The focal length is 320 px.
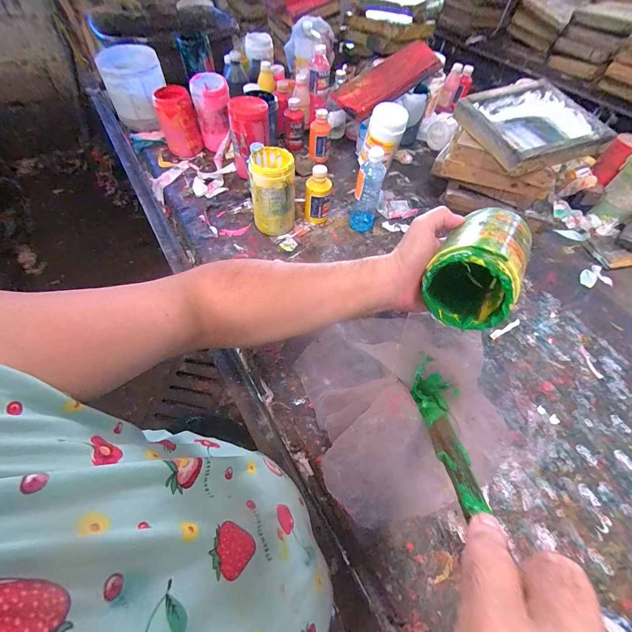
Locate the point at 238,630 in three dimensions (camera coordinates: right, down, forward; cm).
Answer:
(-5.8, 23.6, 23.9)

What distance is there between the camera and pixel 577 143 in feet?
2.205

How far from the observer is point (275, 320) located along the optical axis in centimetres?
36.7

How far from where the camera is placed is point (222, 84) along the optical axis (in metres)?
0.845

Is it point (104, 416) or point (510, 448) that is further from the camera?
point (510, 448)

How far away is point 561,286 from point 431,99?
0.752m

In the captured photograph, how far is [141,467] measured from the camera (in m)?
0.244

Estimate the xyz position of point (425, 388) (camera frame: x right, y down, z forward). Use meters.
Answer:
(0.147, 0.097, 0.429)

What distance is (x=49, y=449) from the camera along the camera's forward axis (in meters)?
0.202

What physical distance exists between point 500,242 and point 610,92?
1.764 meters

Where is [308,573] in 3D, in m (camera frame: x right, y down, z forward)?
(-0.008, 0.267, 0.332)

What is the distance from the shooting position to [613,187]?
0.876m

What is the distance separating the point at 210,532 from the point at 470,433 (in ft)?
1.380

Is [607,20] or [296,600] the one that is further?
[607,20]

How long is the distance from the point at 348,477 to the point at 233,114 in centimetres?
80.1

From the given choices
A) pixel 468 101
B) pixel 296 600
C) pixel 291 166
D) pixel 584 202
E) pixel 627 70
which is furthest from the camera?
pixel 627 70

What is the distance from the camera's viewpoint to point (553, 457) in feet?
1.697

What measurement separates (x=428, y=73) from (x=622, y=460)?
3.715 feet

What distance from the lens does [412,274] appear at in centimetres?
36.9

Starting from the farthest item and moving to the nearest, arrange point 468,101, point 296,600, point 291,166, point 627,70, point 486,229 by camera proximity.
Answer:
point 627,70 > point 468,101 > point 291,166 > point 486,229 > point 296,600

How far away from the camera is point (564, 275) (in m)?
0.777

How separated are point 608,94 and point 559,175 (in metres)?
0.821

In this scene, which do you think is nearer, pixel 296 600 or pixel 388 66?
pixel 296 600
